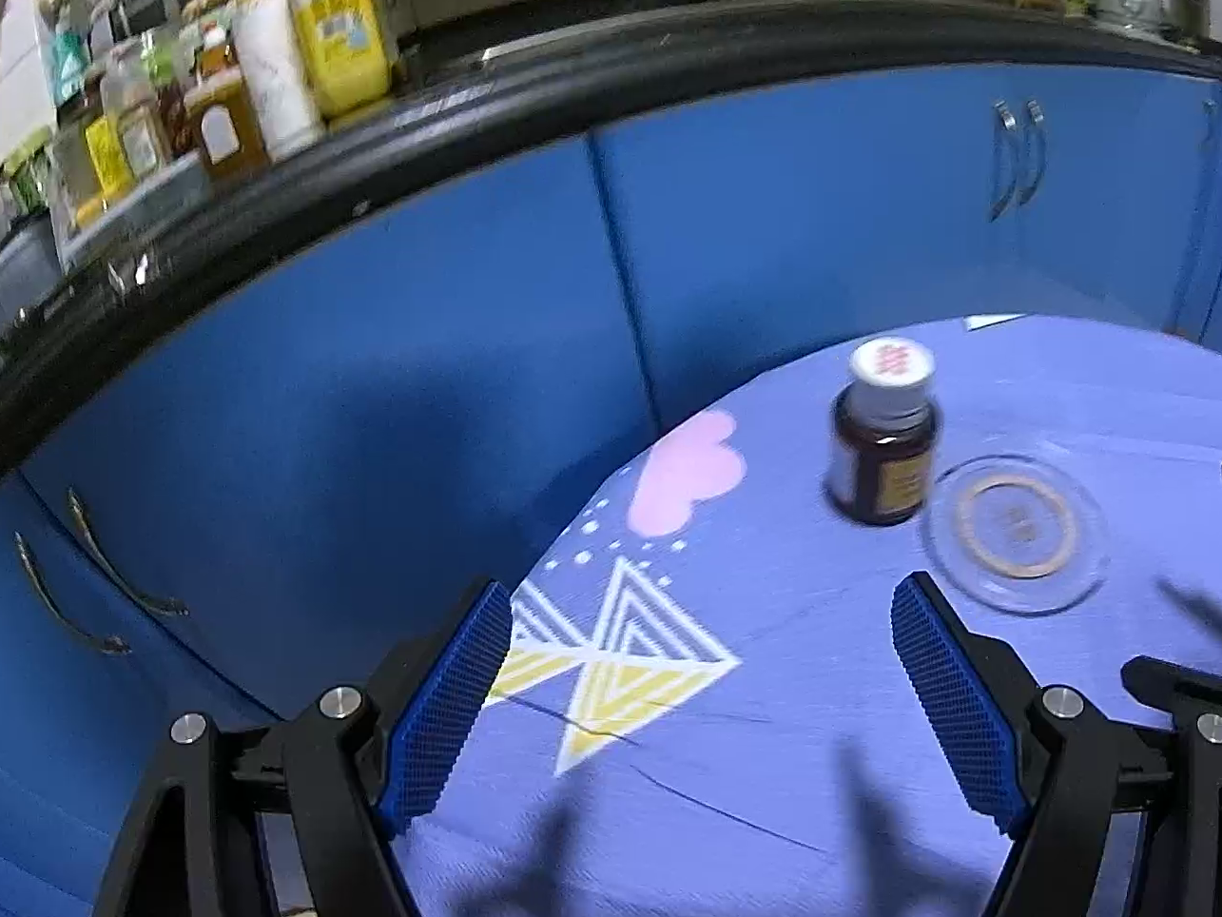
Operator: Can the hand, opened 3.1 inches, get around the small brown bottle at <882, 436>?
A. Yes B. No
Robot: A.
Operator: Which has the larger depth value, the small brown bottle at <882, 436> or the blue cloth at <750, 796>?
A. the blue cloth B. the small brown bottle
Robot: B.
